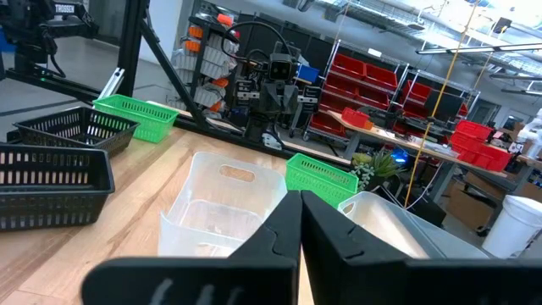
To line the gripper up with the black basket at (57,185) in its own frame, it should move 288 mm to the left and 106 mm down.
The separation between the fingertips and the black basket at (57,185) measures 376 mm.
